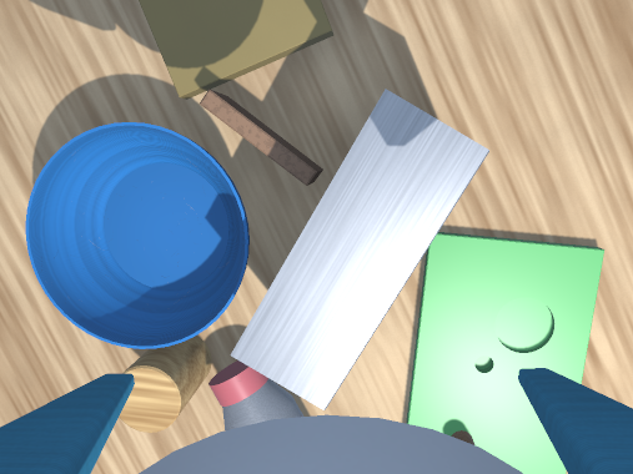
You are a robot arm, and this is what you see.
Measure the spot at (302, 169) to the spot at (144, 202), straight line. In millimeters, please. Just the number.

99

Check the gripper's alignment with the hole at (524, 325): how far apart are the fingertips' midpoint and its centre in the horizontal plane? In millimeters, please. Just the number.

102

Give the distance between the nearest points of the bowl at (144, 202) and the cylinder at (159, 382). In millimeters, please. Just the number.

6

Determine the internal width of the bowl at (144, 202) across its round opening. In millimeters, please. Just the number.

108

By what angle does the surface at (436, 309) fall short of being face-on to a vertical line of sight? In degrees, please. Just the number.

0

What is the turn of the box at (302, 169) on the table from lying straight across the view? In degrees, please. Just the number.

37

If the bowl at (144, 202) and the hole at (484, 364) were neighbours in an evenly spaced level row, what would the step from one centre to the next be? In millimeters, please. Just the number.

190

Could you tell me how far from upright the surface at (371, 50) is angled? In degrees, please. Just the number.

90

